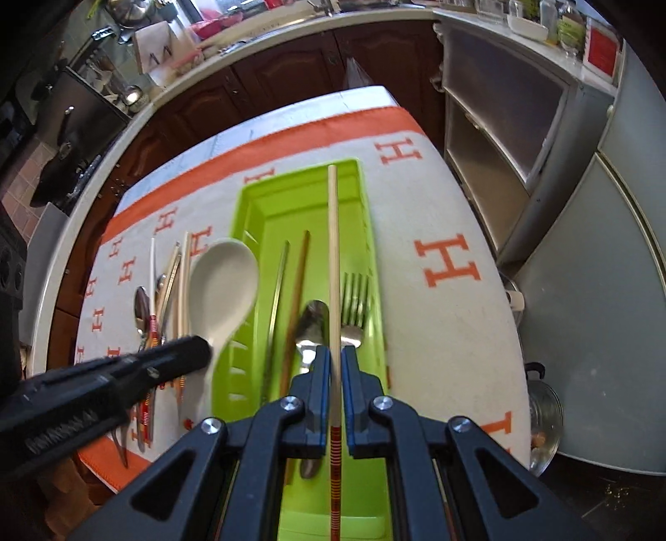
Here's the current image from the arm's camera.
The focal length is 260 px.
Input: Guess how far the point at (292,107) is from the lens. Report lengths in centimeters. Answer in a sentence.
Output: The camera sees the point at (292,107) at a depth of 37.8 cm.
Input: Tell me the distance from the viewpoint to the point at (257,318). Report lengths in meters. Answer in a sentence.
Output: Looking through the camera, the point at (257,318) is about 0.214 m away.
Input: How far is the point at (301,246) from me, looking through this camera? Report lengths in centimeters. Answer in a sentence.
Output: Looking through the camera, the point at (301,246) is about 23.0 cm away.
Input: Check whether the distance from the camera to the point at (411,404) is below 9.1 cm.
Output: No.
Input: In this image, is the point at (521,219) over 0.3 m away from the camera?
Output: Yes.
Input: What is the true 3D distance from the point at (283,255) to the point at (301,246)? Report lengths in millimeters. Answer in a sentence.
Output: The estimated distance from the point at (301,246) to the point at (283,255) is 20 mm.
